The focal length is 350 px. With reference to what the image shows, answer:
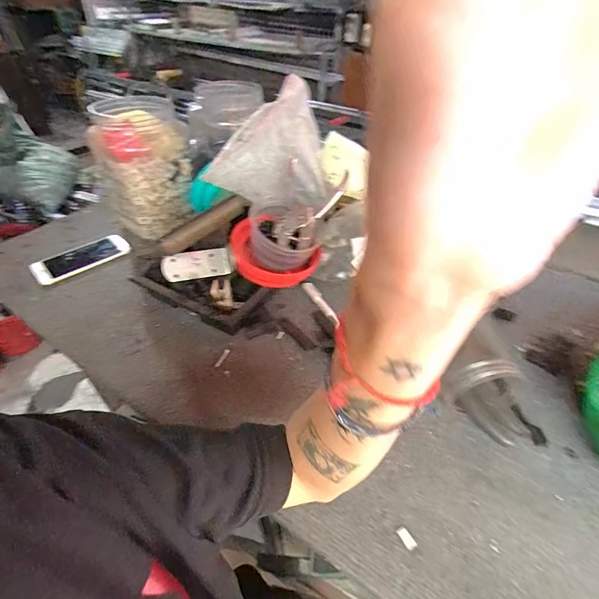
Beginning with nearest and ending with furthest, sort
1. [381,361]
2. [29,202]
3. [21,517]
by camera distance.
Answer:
[381,361]
[21,517]
[29,202]

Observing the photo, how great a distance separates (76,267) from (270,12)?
2.216 metres

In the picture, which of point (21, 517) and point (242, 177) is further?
point (242, 177)

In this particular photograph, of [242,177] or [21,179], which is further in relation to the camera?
[21,179]

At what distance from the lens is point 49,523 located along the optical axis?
0.175 m

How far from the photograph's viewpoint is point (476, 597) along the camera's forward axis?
297 millimetres

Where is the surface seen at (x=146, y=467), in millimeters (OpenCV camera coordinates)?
(-93, 102, 209)

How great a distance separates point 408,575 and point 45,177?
246.4 cm

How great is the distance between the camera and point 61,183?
202.3 centimetres

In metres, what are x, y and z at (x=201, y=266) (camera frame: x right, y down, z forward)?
(-0.160, -0.054, 0.564)

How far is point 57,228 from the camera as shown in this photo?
2.401 feet

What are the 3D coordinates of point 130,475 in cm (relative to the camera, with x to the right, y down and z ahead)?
(-10.0, 10.4, 20.5)

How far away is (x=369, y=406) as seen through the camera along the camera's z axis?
0.545 feet

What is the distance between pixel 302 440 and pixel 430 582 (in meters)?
0.204

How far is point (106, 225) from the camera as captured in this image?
0.734m

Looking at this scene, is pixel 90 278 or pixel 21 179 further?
pixel 21 179

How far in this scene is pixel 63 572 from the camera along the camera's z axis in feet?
0.555

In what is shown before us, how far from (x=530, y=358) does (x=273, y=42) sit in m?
2.632

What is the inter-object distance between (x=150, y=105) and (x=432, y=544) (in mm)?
756

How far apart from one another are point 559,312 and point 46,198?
2.294m

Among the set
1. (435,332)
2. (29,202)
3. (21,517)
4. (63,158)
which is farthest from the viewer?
(63,158)

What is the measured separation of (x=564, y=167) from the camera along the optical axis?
0.295ft

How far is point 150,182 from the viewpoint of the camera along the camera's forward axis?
615 millimetres
